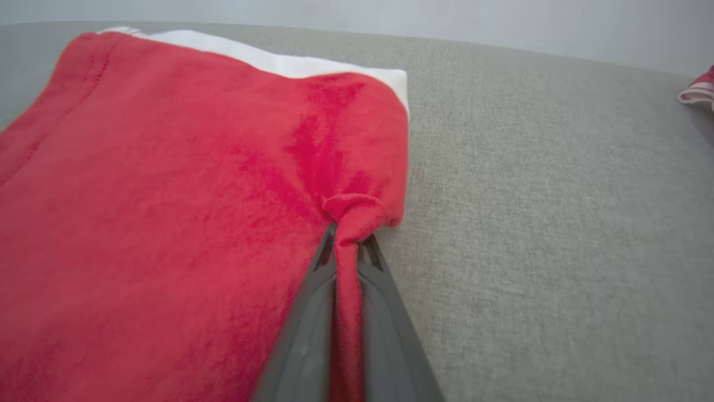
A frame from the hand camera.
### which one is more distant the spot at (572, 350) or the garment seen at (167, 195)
garment seen at (167, 195)

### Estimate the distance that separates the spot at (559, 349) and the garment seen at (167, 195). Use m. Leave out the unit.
0.164

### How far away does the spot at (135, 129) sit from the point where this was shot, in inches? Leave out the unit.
5.1

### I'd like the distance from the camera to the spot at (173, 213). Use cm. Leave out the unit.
11.2

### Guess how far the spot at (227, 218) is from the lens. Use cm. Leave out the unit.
11.2

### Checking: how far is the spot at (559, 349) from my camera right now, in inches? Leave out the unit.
3.7

